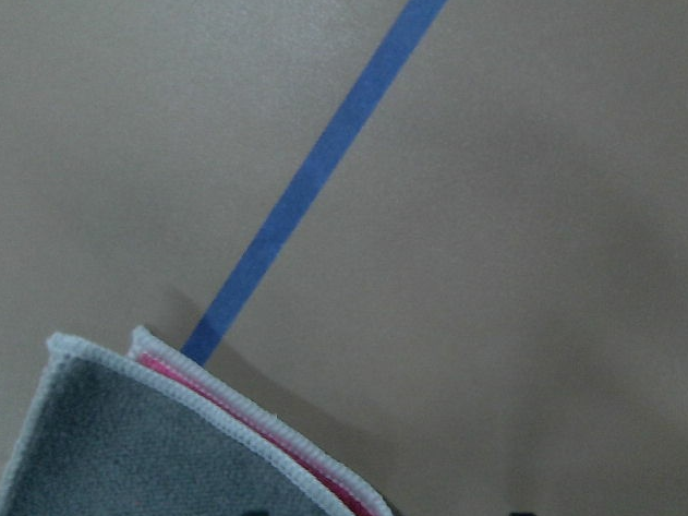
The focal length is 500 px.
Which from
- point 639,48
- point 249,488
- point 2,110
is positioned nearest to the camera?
point 639,48

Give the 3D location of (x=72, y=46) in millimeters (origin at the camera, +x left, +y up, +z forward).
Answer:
(101, 78, 185)

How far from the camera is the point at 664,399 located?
0.145 m

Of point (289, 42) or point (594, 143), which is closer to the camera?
point (594, 143)

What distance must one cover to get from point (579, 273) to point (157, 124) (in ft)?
0.487

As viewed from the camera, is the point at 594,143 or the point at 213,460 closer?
the point at 594,143

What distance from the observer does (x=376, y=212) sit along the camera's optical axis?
0.162 metres

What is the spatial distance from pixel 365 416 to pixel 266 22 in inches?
5.31

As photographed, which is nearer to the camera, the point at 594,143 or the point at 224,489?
the point at 594,143

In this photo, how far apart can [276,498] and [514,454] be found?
0.077m

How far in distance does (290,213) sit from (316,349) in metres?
0.046

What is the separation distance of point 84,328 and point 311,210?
0.098 m

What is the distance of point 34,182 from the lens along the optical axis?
0.627 feet

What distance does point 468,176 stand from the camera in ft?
0.508

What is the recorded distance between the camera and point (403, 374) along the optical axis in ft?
0.530

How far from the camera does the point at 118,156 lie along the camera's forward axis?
0.182 m

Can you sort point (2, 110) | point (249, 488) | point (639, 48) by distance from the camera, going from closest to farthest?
1. point (639, 48)
2. point (249, 488)
3. point (2, 110)

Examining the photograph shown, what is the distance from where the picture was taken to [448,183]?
15.6 centimetres

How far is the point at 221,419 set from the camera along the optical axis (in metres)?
0.167

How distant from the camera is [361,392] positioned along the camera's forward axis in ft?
0.540

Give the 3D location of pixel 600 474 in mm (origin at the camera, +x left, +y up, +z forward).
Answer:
(-76, -64, 149)

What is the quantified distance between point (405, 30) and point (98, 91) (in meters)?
0.112

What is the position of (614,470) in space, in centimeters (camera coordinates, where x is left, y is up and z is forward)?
(-8.0, -6.3, 14.8)
